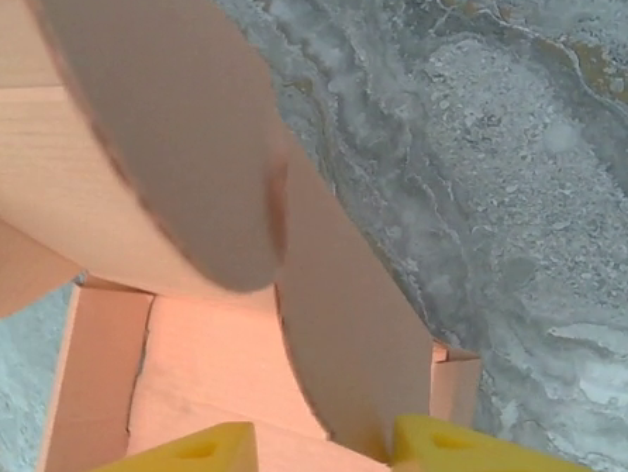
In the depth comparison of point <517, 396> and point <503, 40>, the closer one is point <517, 396>.
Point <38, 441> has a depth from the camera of 10 in.
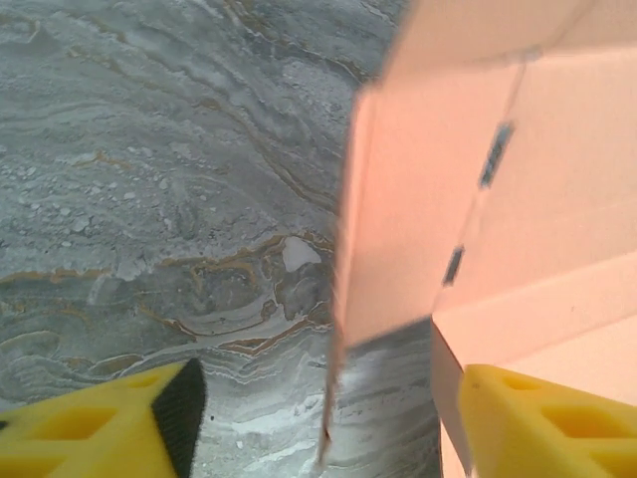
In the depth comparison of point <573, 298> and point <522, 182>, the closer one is point <522, 182>.
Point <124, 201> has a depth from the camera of 6 in.
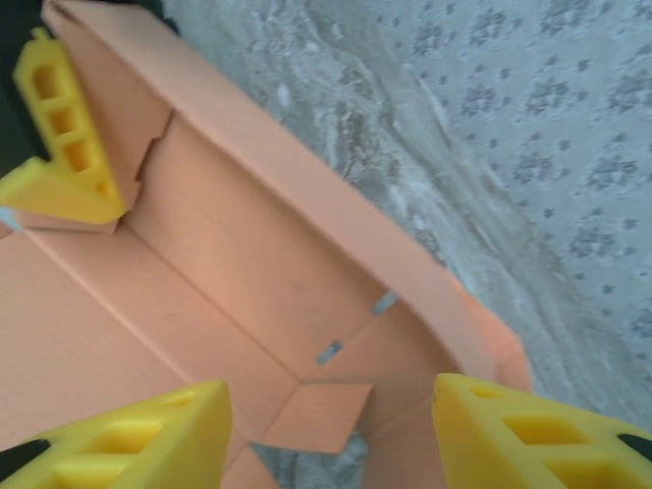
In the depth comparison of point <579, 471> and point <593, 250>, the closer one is point <579, 471>.
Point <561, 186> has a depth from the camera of 19 in.
